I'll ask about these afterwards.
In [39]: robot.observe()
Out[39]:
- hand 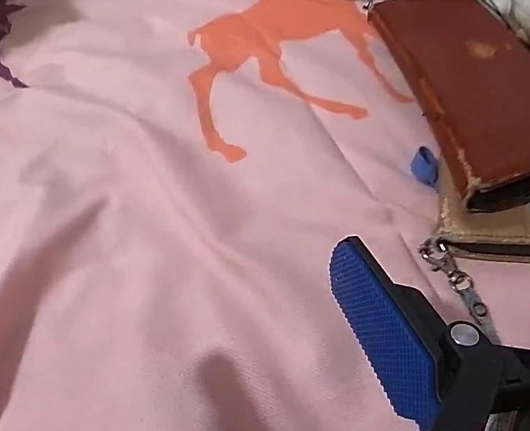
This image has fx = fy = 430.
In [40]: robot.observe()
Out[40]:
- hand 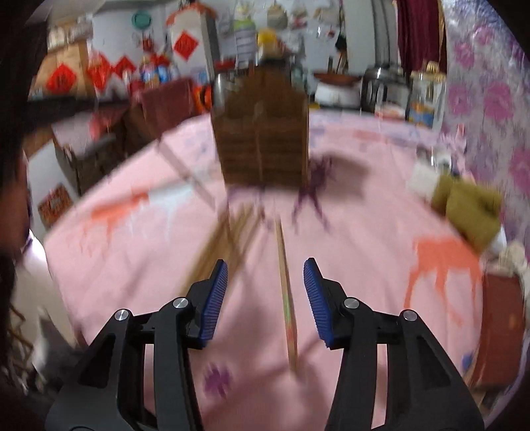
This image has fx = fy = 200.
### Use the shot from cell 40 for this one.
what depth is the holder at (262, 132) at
~27.9 cm

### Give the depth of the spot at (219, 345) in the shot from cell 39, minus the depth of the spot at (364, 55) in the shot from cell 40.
-131.5 cm

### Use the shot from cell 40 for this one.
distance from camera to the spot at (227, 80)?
~93.3 cm

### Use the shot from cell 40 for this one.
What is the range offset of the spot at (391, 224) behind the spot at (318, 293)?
~15.8 cm

